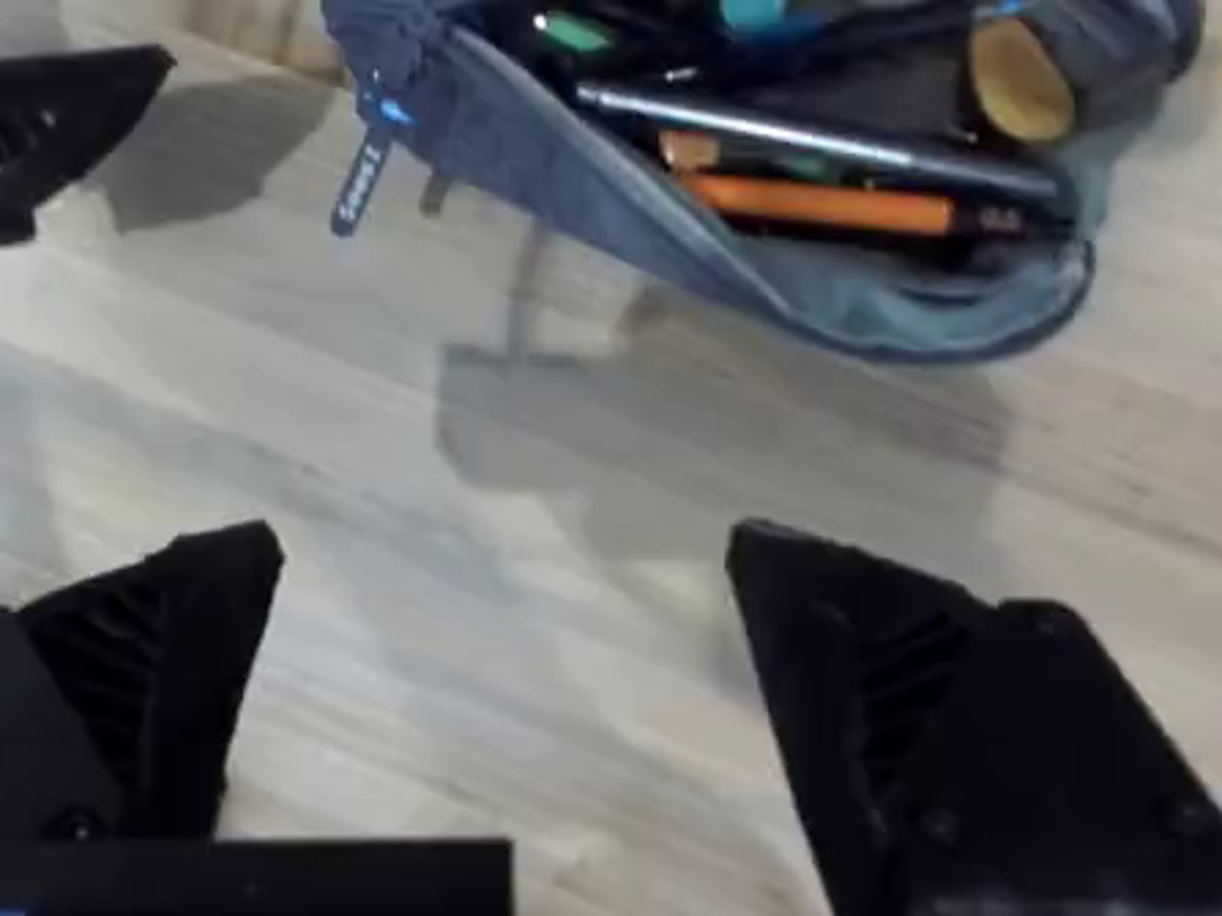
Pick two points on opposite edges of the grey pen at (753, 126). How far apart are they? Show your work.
True span ≈ 13.9 cm
Edges: (577, 90), (1064, 190)
Apparent span = √((1064 - 577)² + (190 - 90)²) = 497 px
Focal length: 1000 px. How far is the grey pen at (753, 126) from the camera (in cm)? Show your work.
Distance = focal length · true span / apparent span = 1000 · 13.9 / 497 = 28.0 cm
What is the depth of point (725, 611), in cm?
37.4
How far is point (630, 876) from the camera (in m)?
0.416
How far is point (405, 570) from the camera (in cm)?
39.7
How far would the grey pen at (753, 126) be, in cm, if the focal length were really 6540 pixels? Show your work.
Distance = focal length · true span / apparent span = 6540 · 13.9 / 497 = 182.9 cm
